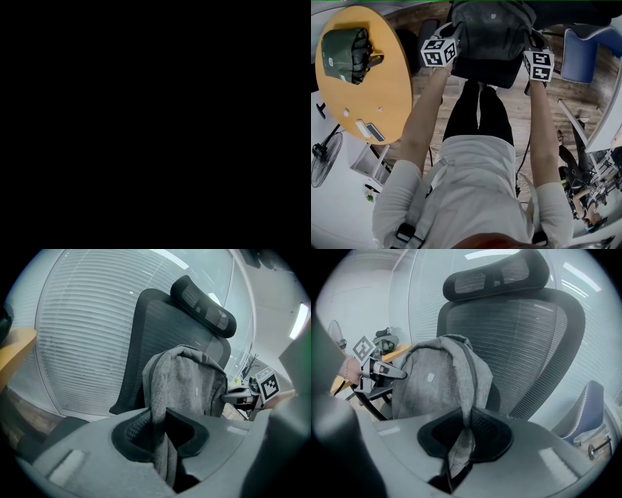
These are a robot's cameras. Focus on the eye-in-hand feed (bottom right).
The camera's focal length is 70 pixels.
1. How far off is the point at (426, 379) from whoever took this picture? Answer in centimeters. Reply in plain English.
From the look of it, the point at (426, 379) is 17.9 cm from the camera.
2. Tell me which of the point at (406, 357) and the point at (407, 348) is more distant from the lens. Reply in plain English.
Of the pair the point at (406, 357) and the point at (407, 348), the one farther out is the point at (407, 348).
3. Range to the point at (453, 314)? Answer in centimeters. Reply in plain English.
The point at (453, 314) has a depth from the camera of 27.9 cm.
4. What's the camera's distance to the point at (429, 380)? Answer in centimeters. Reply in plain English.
The distance between the camera and the point at (429, 380) comes out to 17.4 cm.
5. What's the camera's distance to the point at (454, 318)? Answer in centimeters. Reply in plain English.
Along the camera's viewing axis, the point at (454, 318) is 28.1 cm out.
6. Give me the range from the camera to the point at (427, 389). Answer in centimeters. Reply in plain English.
The distance between the lens and the point at (427, 389) is 17.2 cm.
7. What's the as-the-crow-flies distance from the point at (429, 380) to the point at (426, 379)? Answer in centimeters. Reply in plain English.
A straight line from the point at (429, 380) to the point at (426, 379) would be 1.6 cm long.
